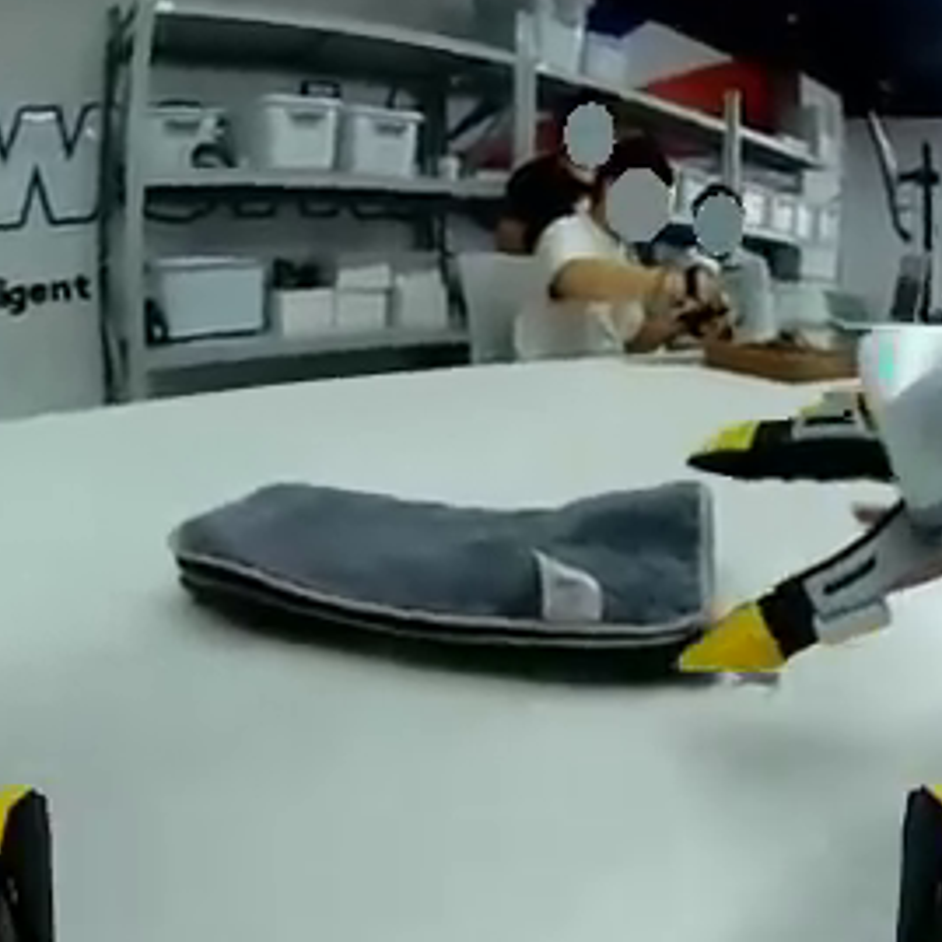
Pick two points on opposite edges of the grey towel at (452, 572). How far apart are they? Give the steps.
Real span ≈ 31.6 cm
Opposite edges: (183, 572), (709, 572)
Span in the image = 709 - 183 = 526 px
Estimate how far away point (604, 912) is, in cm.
22.3
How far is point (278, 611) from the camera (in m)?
0.449
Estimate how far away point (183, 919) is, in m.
0.210
